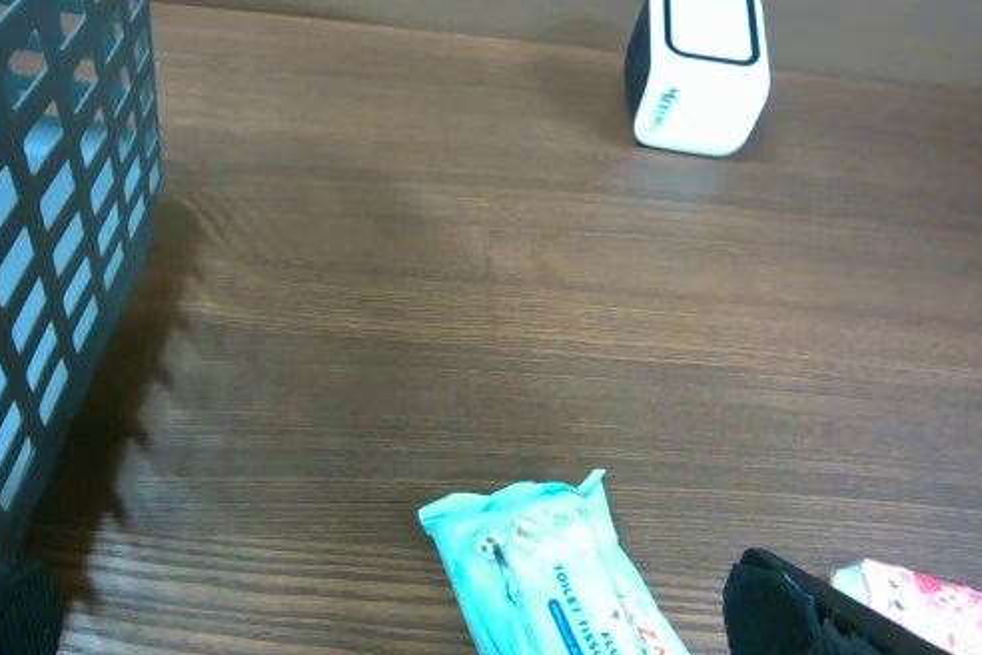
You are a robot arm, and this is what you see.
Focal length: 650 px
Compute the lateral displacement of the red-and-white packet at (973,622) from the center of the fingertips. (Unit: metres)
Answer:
0.228 metres right
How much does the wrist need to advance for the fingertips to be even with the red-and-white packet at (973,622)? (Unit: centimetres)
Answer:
11.2 centimetres
